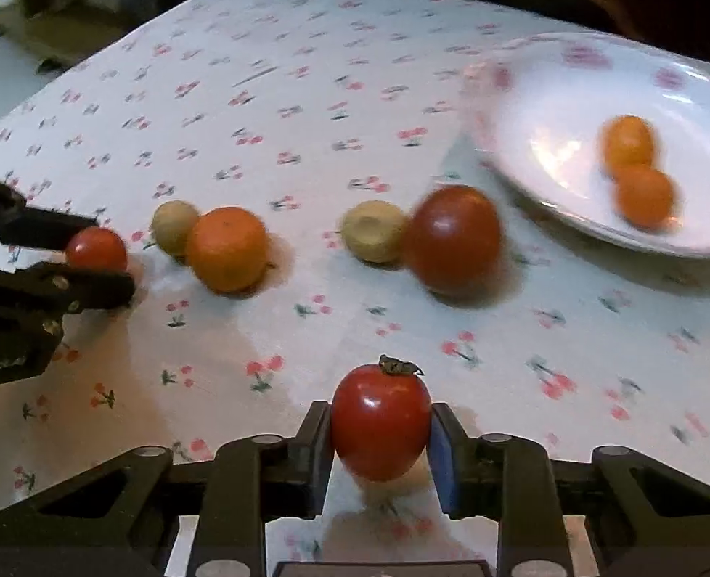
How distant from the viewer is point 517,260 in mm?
225

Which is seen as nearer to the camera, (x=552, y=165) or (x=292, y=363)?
(x=292, y=363)

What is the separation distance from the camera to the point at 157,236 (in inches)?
8.89

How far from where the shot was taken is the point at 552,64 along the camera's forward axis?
0.288 metres

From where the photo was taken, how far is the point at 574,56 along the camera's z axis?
0.288 metres

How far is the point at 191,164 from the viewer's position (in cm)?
27.7

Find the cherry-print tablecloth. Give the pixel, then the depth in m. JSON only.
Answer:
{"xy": [308, 123], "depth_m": 0.293}

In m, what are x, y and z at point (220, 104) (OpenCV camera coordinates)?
(-0.083, -0.112, 0.311)

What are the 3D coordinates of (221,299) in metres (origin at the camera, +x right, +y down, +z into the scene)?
(-0.056, 0.005, 0.222)

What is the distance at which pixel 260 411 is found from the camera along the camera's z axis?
191mm

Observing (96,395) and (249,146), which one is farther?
(249,146)

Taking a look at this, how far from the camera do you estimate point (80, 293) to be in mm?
184

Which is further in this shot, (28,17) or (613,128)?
(28,17)

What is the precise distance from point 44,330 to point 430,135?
212 mm

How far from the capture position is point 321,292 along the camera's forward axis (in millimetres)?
223

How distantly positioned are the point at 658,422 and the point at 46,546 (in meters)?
0.194

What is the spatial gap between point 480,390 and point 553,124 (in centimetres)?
16.3

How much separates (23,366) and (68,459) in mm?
53
